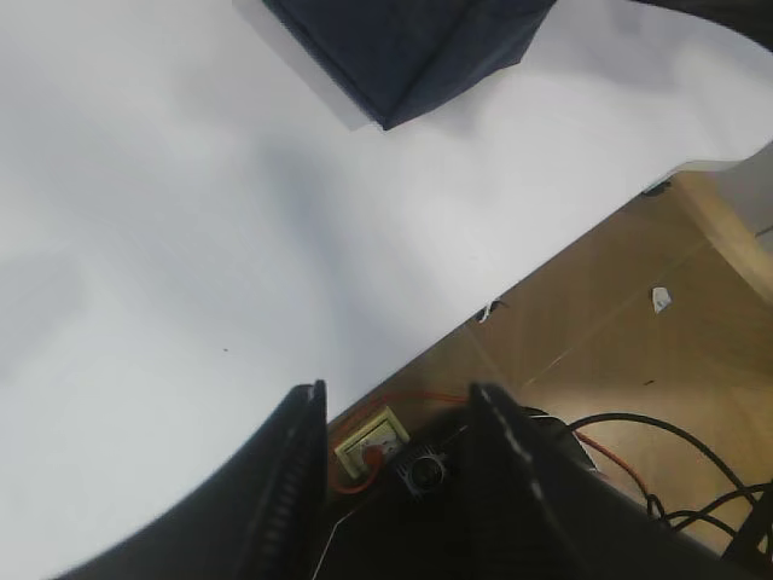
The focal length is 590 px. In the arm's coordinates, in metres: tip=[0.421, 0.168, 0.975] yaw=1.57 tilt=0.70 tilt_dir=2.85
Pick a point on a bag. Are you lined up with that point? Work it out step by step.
Bag: pixel (411, 50)
Where the gripper would land if lowered straight down: (304, 440)
Gap right in the picture ≈ 0.037 m
Gap up in the picture ≈ 0.184 m
Picture right, in the arm's axes = (cos(yaw), sin(yaw)) = (cos(1.57), sin(1.57)) = (0.001, 1.000)
Picture up, in the arm's axes = (-sin(yaw), cos(yaw)) = (-1.000, 0.001)
Move = gap right × picture right + gap up × picture up = 0.037 × (0.001, 1.000) + 0.184 × (-1.000, 0.001) = (-0.184, 0.037) m
Target = tip + move = (0.421, 0.168) + (-0.184, 0.037) = (0.237, 0.205) m
Distance to move = √((-0.184)² + 0.037²) = 0.188 m
Lined up (within 0.02 m)? 0.188 ≥ 0.02, so no
